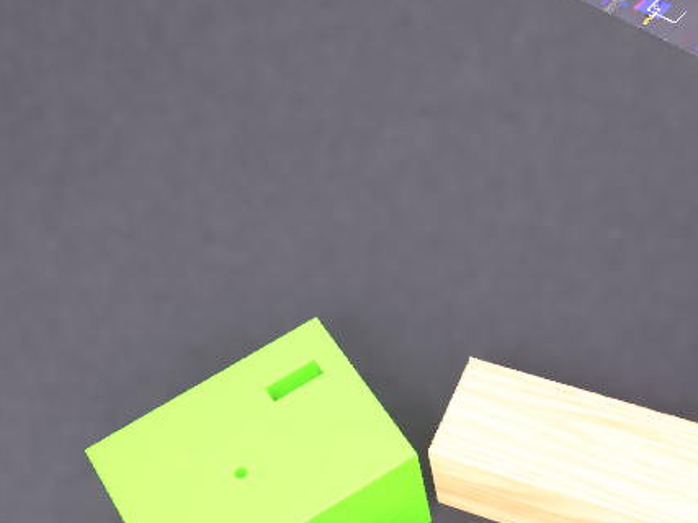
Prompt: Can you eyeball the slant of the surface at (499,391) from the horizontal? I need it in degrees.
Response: 0 degrees

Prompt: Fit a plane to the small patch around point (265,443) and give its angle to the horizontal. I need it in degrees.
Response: 0 degrees

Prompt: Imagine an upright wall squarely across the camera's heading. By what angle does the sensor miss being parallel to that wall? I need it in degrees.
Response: 52 degrees

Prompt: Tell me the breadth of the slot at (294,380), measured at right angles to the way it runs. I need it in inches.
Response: 0.3 inches

